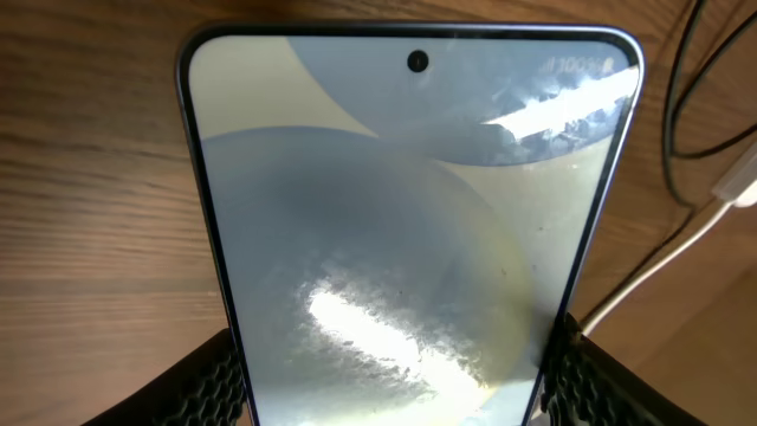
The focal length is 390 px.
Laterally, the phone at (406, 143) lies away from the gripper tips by 0.006 metres right.
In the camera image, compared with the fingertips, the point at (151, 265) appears higher.
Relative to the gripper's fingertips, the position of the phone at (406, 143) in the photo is higher.
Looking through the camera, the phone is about 0.065 metres away.
